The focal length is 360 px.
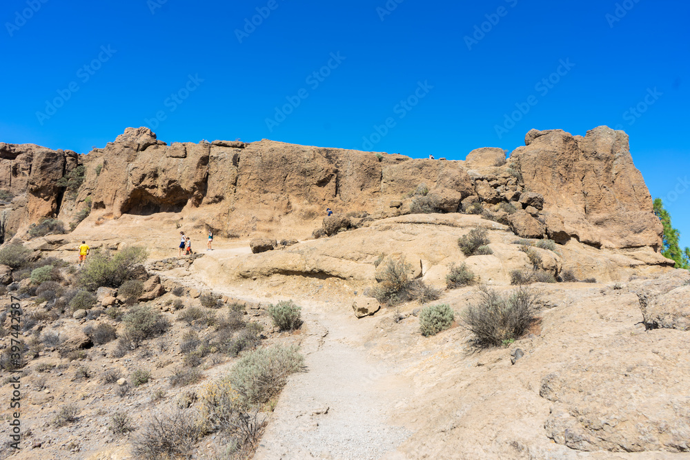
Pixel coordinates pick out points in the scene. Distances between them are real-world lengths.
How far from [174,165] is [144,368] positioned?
17.2 m

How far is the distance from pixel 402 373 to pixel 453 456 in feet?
10.5

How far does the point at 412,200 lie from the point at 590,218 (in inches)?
464

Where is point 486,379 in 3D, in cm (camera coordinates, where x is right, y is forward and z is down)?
(165, 415, 175)

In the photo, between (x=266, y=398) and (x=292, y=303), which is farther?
(x=292, y=303)

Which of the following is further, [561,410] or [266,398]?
[266,398]

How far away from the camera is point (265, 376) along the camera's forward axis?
555cm

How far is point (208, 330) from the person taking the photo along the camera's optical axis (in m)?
10.7

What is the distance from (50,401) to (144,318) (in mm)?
3420

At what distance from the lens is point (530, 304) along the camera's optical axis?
591 centimetres

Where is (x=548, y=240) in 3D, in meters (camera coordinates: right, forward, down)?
(8.01, 13.95, 0.41)

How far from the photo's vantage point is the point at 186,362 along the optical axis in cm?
838

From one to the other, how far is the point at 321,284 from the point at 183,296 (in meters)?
5.15

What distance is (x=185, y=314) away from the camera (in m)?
11.4

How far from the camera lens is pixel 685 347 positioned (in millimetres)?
2975

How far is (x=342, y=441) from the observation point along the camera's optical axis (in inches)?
154

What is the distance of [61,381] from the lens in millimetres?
8188

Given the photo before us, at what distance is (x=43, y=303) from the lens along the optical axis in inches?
504

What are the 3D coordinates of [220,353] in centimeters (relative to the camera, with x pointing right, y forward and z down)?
(-308, 879, 305)

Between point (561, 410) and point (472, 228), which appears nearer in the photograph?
point (561, 410)

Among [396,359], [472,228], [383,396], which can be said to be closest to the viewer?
[383,396]

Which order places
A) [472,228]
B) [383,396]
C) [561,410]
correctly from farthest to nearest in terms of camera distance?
[472,228], [383,396], [561,410]

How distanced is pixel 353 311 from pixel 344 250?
288 centimetres
